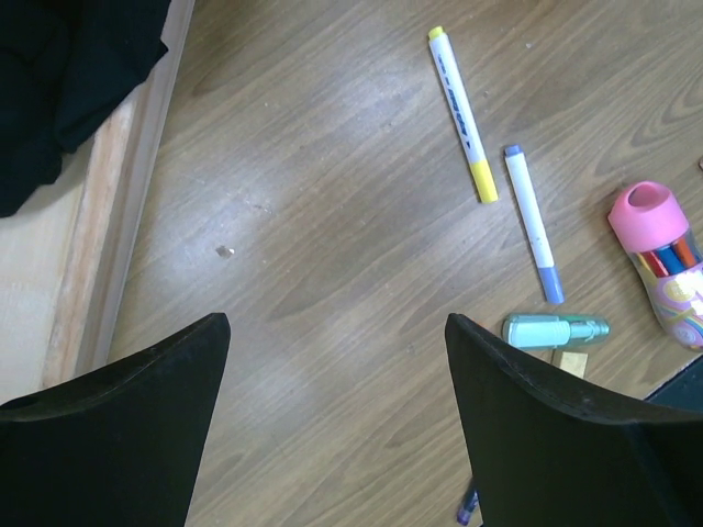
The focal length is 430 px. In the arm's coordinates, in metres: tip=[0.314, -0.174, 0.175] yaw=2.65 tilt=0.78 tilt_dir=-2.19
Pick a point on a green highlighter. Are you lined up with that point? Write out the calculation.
Green highlighter: at (525, 332)
Going straight down, the gripper lands at: (317, 272)
Offset right in the picture ≈ 0.152 m
Offset up in the picture ≈ -0.045 m
Picture right, in the arm's axes = (cos(yaw), sin(yaw)) = (cos(2.65), sin(2.65)) = (-0.882, 0.472)
Picture up, in the arm's axes = (-sin(yaw), cos(yaw)) = (-0.472, -0.882)
Move = offset right × picture right + offset up × picture up = 0.152 × (-0.882, 0.472) + (-0.045) × (-0.472, -0.882) = (-0.113, 0.111) m
Goal = tip + move = (0.314, -0.174) + (-0.113, 0.111) = (0.201, -0.063) m
Length of the move = √((-0.113)² + 0.111²) = 0.158 m
Lined up (within 0.02 m)? 0.158 ≥ 0.02, so no
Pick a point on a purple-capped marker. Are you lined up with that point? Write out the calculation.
Purple-capped marker: at (516, 161)
Going straight down, the gripper lands at: (317, 272)
Offset right in the picture ≈ 0.140 m
Offset up in the picture ≈ 0.077 m
Picture right, in the arm's axes = (cos(yaw), sin(yaw)) = (cos(2.65), sin(2.65)) = (-0.882, 0.472)
Picture up, in the arm's axes = (-sin(yaw), cos(yaw)) = (-0.472, -0.882)
Move = offset right × picture right + offset up × picture up = 0.140 × (-0.882, 0.472) + 0.077 × (-0.472, -0.882) = (-0.160, -0.002) m
Goal = tip + move = (0.314, -0.174) + (-0.160, -0.002) = (0.154, -0.176) m
Length of the move = √((-0.160)² + (-0.002)²) = 0.160 m
Lined up (within 0.02 m)? 0.160 ≥ 0.02, so no
